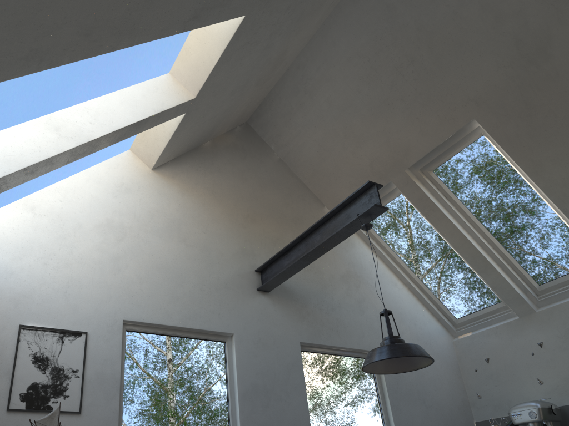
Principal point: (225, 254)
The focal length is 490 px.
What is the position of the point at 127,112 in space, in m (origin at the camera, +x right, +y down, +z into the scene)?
(-0.67, -0.99, 3.40)

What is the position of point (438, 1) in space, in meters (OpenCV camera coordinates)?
(1.71, -2.00, 3.84)

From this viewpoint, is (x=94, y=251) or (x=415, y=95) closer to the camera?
(x=94, y=251)

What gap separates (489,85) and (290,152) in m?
2.06

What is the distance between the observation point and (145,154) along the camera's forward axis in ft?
14.7

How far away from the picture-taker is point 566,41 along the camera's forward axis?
3.51m

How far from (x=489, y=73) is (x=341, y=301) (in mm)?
2413

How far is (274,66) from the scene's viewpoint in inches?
178

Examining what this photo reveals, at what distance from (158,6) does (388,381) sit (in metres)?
3.95

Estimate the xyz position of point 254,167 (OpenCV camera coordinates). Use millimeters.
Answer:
(338, -938, 5254)

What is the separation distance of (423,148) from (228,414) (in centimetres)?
300

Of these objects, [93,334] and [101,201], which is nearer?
[93,334]

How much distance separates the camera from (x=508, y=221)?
15.1ft

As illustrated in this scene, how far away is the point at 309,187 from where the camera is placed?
18.1 ft

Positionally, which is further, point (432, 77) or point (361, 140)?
point (361, 140)

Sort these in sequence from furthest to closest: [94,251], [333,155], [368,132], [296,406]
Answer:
[333,155] > [368,132] > [296,406] > [94,251]

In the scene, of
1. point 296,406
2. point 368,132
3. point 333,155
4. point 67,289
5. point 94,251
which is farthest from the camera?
point 333,155

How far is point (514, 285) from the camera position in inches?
188

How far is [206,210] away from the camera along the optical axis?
467cm

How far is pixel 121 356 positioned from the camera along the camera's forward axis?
3.64m

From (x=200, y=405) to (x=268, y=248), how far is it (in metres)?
1.71

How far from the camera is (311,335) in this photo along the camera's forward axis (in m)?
4.60

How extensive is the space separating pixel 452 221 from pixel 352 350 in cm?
161
